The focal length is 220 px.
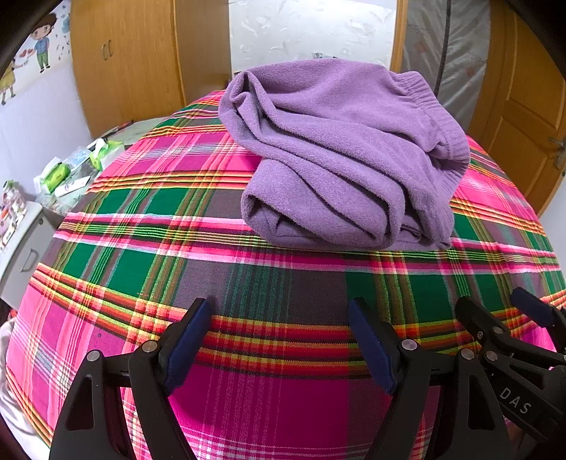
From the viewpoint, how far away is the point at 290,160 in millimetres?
118

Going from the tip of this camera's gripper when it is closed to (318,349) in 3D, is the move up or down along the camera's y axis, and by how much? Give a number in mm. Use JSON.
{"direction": "down", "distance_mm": 22}

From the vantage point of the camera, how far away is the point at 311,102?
0.15m

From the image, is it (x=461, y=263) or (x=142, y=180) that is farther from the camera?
(x=142, y=180)

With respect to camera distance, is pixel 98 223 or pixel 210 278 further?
pixel 98 223

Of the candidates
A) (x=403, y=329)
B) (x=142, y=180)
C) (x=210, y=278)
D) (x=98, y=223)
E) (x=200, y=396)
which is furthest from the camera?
(x=142, y=180)

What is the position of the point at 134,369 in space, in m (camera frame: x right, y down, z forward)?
(-0.052, 0.044, 0.054)

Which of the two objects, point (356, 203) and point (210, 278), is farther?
point (210, 278)

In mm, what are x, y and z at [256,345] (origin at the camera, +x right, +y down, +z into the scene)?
(-14, 55, 108)

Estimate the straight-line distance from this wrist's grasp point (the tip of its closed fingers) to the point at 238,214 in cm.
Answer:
7.7

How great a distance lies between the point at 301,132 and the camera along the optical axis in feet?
0.40

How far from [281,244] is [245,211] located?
1.20 inches

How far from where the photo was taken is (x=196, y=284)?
13.1cm

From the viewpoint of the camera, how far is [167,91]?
2.243 ft

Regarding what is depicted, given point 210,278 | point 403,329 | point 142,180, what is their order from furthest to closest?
point 142,180, point 210,278, point 403,329

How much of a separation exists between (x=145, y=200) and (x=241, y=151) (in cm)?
12.0

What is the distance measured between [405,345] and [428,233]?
0.09 meters

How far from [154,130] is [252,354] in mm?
370

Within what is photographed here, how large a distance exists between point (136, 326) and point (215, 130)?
0.28 metres

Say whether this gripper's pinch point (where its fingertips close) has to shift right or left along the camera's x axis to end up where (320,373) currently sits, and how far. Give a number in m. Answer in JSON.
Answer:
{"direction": "right", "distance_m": 0.020}

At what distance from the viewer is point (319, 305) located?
0.12m

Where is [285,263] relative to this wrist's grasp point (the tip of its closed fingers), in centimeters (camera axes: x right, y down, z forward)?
(0.2, -2.2, 1.1)

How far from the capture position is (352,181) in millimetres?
114

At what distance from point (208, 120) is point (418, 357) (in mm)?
390

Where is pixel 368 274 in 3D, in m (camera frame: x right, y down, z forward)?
(0.057, 0.020, 0.135)

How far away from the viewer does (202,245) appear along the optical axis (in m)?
0.15

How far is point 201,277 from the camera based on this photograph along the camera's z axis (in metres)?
0.13
